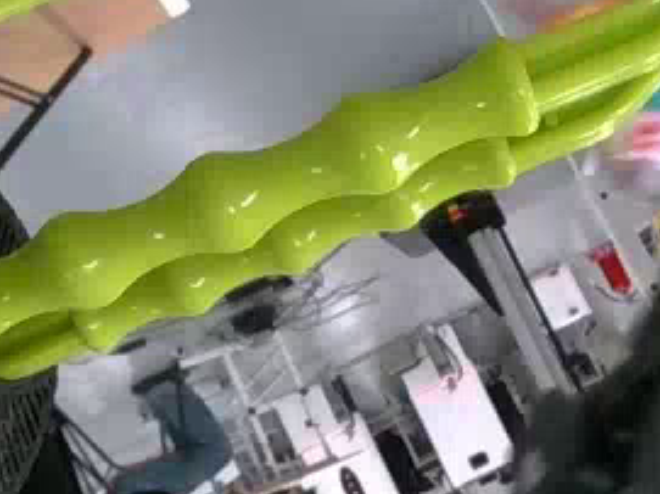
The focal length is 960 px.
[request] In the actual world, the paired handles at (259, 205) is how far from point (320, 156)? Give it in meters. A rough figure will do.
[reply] 0.01 meters.
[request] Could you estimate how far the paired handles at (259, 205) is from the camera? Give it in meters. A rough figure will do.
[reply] 0.14 meters.
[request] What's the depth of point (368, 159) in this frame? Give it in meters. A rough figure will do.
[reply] 0.14 meters.
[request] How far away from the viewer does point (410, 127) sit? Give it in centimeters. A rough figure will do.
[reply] 14 centimeters.
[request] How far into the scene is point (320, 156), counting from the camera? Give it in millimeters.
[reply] 145 millimeters.
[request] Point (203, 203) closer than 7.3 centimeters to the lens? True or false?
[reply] False.
